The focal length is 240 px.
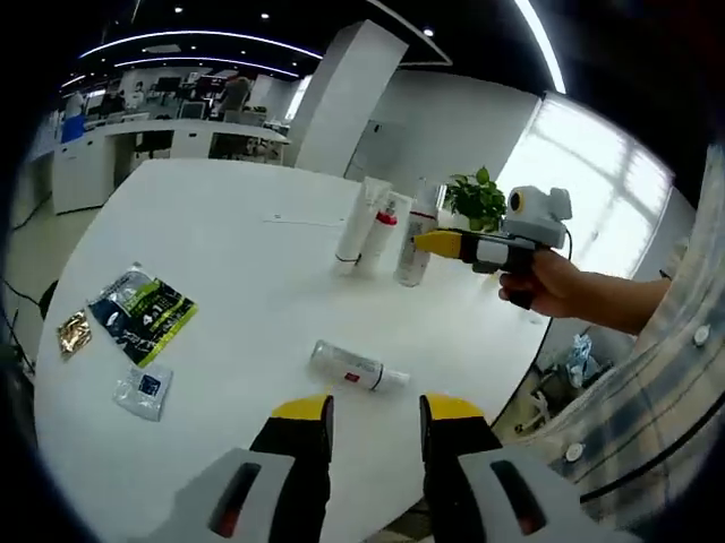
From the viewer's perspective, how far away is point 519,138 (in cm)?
182.8

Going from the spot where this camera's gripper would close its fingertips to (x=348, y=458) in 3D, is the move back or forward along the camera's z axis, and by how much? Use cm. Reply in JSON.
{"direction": "forward", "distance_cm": 6.5}

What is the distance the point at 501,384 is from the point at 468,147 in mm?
2713

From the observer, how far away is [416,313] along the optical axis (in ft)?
1.447

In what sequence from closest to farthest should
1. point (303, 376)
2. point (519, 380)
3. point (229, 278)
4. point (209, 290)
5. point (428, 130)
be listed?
point (303, 376) < point (209, 290) < point (229, 278) < point (519, 380) < point (428, 130)

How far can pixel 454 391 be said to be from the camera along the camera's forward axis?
12.51 inches

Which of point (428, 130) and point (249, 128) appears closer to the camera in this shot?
point (249, 128)

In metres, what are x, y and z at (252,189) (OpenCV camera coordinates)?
(-0.356, -0.287, 0.600)

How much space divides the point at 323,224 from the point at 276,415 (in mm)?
556

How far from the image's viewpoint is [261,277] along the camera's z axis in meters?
0.342

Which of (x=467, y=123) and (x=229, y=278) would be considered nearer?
(x=229, y=278)

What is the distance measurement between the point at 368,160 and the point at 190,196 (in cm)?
325.3

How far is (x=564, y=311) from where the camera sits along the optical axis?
0.225 metres

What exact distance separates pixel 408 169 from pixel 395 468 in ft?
10.372

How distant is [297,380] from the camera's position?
0.240 metres

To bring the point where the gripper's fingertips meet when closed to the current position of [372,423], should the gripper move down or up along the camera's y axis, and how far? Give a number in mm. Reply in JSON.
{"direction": "down", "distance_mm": 101}

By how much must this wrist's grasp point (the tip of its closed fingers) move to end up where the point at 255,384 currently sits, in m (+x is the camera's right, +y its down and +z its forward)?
(-0.119, 0.051, 0.088)

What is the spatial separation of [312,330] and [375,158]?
11.200 ft

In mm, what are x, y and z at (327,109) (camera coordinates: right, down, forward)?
(-494, -1951, 2065)

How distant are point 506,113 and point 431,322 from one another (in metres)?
2.808

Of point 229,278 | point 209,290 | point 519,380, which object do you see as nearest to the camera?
point 209,290

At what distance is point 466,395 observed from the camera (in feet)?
1.049

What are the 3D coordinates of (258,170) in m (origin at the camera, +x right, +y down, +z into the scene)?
(-0.445, -0.454, 0.778)

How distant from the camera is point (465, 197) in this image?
0.961m

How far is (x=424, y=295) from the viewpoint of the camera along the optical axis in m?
0.509

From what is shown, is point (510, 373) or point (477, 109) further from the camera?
point (477, 109)

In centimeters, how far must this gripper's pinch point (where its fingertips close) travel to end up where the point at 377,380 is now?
14.7
